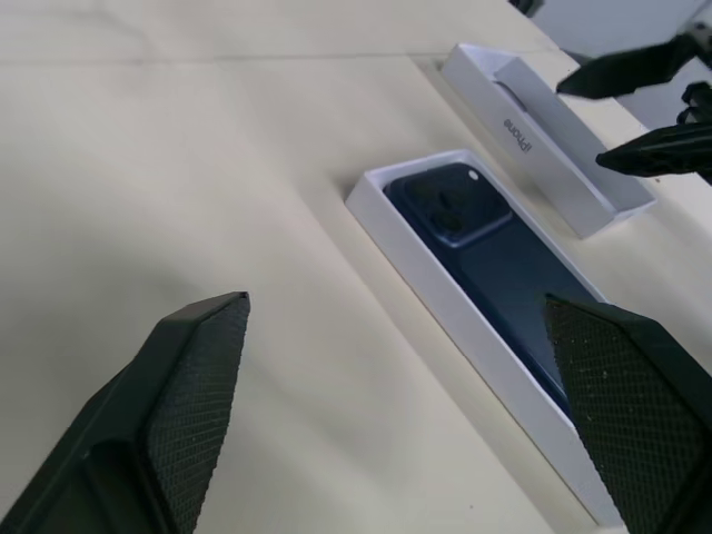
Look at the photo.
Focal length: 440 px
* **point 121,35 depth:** 21.6 centimeters
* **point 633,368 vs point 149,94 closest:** point 633,368
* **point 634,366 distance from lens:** 6.9 centimeters
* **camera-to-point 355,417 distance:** 15.2 centimeters
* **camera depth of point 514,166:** 32.2 centimeters
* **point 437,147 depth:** 28.9 centimeters
